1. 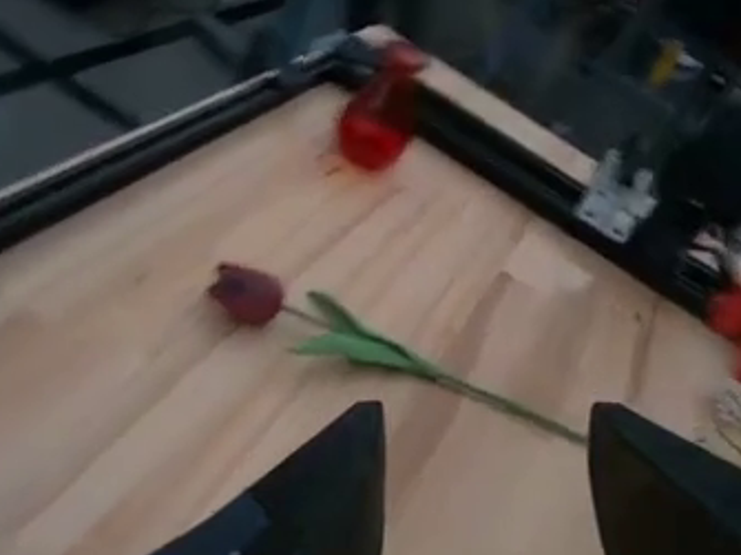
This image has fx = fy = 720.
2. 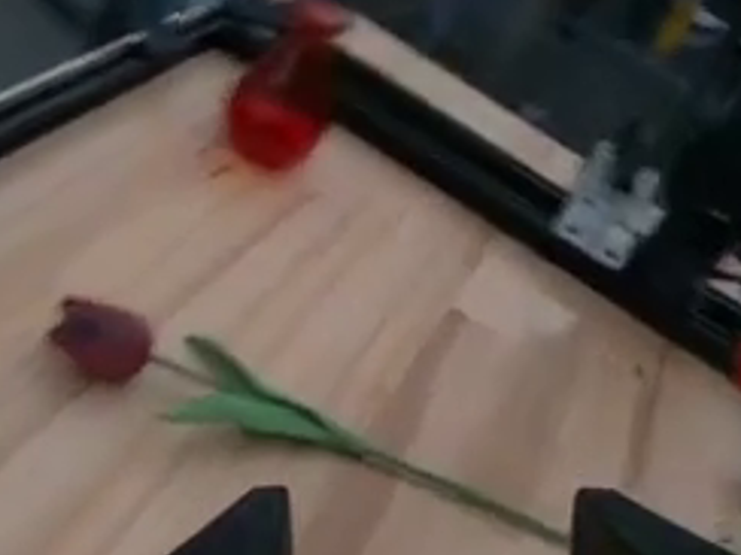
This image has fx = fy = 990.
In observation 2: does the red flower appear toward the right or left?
left
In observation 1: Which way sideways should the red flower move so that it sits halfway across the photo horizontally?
right
